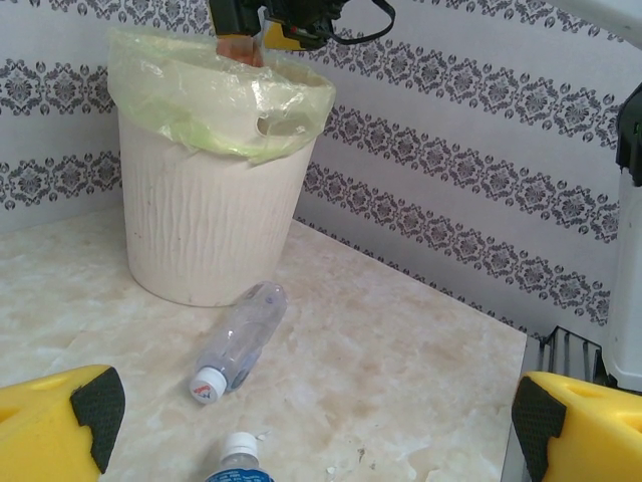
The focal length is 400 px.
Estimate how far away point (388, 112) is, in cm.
74.3
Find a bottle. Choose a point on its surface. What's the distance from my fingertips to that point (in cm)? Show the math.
Where the fingertips would meet: pixel (317, 388), depth ≈ 9.4 cm
Bottle: pixel (228, 358), depth ≈ 40.3 cm
Ahead = object depth - fingertip depth = 40.3 - 9.4 = 30.9 cm
Right of the fingertips ≈ -8.9 cm
Down from the fingertips ≈ 8.3 cm
Straight-line distance = √(ahead² + right² + down²) = √(30.9² + (-8.9)² + 8.3²) = 33.2 cm
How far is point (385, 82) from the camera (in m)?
0.73
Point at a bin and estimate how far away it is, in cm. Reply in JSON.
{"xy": [219, 133], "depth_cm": 39.4}
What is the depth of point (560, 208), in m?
0.64
